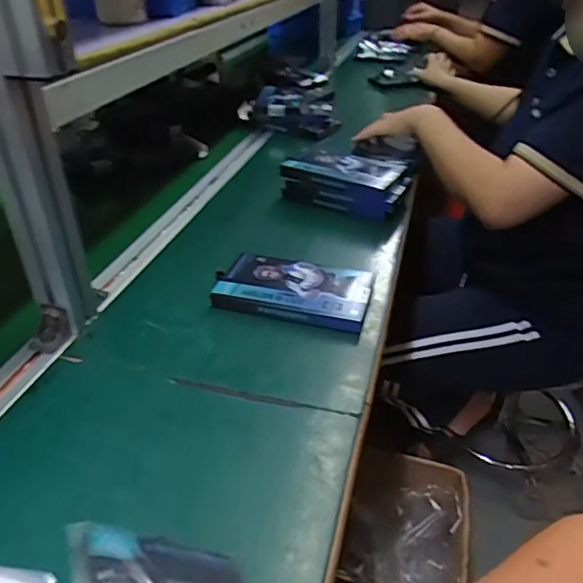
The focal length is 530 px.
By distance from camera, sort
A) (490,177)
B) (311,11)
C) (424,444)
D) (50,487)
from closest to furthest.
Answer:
(50,487)
(490,177)
(424,444)
(311,11)

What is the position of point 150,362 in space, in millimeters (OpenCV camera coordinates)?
(-136, 68, 510)

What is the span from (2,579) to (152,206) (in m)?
0.694

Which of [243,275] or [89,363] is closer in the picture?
[89,363]

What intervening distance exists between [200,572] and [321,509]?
107mm

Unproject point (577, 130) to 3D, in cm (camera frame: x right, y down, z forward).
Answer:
(36.0, -20.3, 66.9)

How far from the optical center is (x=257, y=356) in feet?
1.713

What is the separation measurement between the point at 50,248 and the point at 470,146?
0.596 meters

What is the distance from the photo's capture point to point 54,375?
0.494 metres

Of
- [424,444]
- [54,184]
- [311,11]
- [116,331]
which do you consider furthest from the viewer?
[311,11]

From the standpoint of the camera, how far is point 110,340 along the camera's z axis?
1.762 ft

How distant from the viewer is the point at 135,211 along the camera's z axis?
93.0 centimetres

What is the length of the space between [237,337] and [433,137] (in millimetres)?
504

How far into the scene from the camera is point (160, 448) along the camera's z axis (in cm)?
42.2

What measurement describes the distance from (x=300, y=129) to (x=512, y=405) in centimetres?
77.5

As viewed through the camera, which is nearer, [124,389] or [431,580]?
[124,389]

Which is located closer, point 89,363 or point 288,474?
point 288,474

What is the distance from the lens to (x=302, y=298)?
1.867 ft

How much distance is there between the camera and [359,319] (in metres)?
0.541

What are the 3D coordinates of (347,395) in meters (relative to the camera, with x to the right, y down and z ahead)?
(0.050, 0.093, 0.473)

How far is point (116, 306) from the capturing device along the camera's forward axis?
582mm

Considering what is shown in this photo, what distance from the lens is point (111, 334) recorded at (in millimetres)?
546

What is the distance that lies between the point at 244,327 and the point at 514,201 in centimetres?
47.8
